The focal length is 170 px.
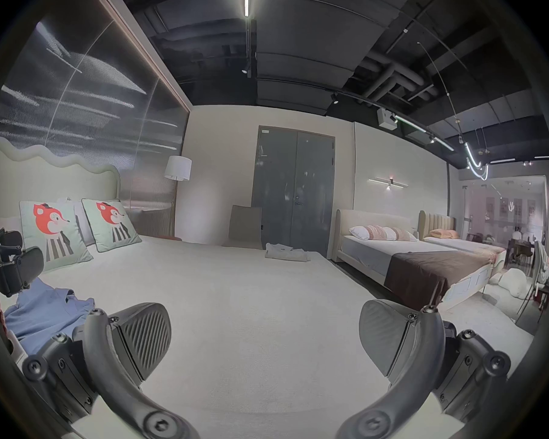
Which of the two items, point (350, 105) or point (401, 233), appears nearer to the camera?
point (401, 233)

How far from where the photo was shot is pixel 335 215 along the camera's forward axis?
3.064 metres

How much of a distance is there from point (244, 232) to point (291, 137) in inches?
78.00

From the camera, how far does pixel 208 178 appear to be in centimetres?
277.1

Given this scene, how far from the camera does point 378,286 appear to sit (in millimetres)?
1790

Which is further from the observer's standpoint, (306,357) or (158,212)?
(158,212)

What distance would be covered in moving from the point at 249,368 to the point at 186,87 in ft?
14.112

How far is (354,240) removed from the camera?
2.426 m

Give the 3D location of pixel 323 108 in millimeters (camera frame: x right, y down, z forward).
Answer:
(926, -2067, 2701)

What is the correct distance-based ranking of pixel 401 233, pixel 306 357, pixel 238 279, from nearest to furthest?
pixel 306 357 → pixel 238 279 → pixel 401 233

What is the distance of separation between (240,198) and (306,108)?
2099 millimetres

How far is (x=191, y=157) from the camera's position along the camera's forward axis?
8.929ft

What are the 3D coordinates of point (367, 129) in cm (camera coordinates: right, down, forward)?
(200.0, -190.6, 301.6)

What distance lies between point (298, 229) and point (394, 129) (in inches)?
132.30

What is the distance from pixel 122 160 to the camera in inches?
51.01

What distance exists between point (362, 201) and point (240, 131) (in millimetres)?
2629

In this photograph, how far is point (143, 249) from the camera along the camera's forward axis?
914mm

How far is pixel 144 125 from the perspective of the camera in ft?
5.097

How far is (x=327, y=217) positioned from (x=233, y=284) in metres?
2.656

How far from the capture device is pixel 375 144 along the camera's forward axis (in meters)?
3.044

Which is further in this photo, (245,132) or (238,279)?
(245,132)

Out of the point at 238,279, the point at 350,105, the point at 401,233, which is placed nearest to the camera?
the point at 238,279

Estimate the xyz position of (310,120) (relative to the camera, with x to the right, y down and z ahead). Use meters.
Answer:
(0.706, -1.898, 2.913)
